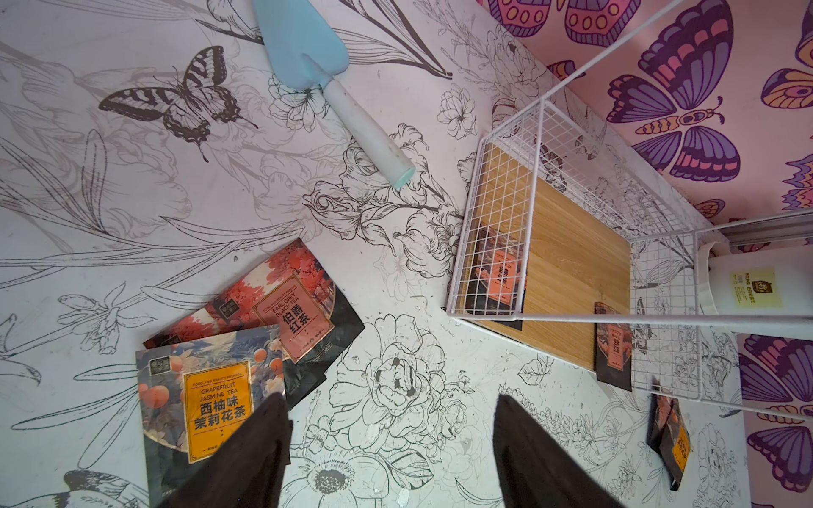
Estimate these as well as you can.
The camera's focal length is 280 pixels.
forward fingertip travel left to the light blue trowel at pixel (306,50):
23.7 cm
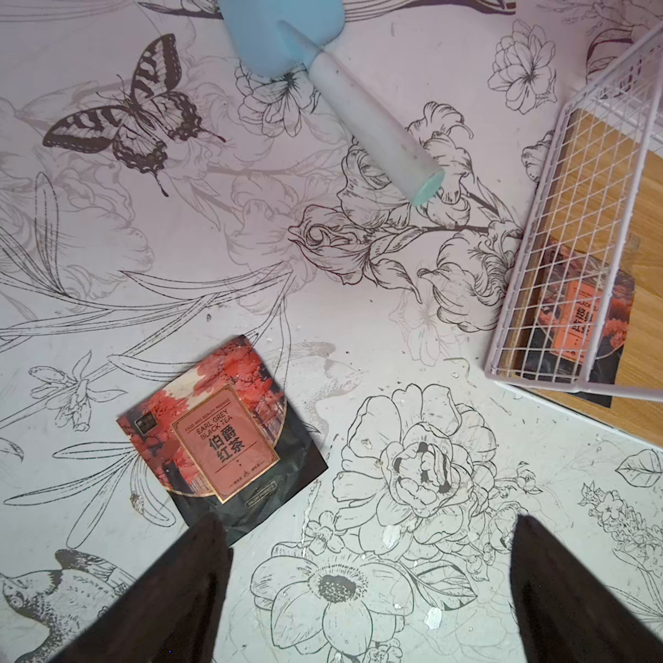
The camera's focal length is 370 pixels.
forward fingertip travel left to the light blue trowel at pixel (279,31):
21.6 cm
